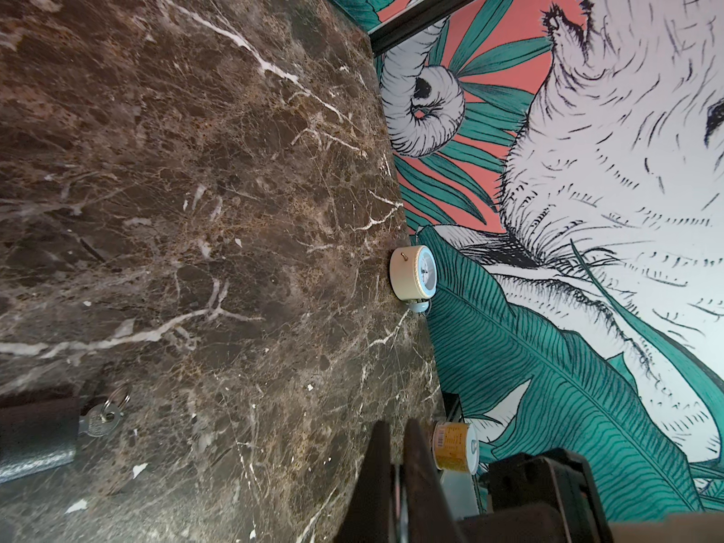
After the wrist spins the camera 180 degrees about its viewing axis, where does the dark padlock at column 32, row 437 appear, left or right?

Right

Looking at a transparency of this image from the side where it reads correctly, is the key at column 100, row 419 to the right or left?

Left

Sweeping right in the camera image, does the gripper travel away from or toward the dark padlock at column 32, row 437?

Away from

